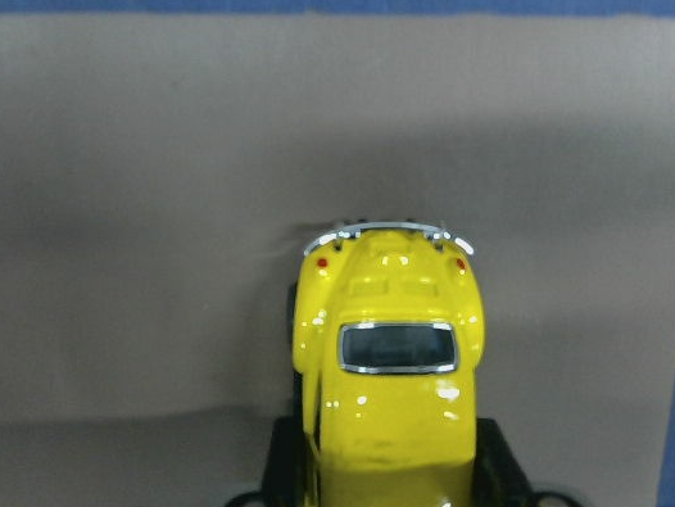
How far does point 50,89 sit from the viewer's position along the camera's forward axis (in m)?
0.14

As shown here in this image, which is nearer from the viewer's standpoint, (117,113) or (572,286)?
(117,113)

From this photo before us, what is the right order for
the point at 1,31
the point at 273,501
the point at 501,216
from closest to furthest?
the point at 273,501, the point at 1,31, the point at 501,216

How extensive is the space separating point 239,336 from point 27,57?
8.7 centimetres

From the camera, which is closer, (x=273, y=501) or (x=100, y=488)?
(x=273, y=501)

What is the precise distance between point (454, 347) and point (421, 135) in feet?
0.18

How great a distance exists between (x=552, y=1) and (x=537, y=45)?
11mm

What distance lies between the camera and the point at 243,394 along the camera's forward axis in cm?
17.0

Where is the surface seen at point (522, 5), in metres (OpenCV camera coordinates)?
(0.046, -0.061, 0.145)

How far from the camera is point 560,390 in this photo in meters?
0.18

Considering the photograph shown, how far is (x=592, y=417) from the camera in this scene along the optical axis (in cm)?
18.2

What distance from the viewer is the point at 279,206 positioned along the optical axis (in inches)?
6.07

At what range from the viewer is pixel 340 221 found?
158 mm

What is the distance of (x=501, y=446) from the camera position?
0.13 m

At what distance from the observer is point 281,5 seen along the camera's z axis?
140mm

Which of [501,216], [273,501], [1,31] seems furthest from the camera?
[501,216]

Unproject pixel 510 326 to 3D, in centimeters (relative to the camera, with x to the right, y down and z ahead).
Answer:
(4.9, 2.1, 17.0)

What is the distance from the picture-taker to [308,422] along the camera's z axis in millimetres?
138

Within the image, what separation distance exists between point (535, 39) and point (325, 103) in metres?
0.06

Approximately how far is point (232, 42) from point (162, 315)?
0.07 meters

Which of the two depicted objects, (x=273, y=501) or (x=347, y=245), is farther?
(x=347, y=245)

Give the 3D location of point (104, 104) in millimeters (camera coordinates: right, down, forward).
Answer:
(-56, -36, 143)

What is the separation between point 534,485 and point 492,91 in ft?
0.40
